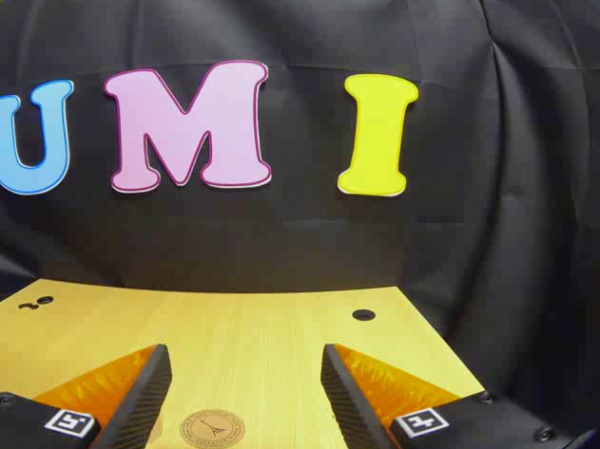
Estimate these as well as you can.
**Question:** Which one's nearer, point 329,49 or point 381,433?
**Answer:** Point 381,433

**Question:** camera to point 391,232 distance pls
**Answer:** 72.0 cm

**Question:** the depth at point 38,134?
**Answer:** 50.2 cm

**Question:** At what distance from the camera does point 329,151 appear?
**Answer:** 63.8 cm

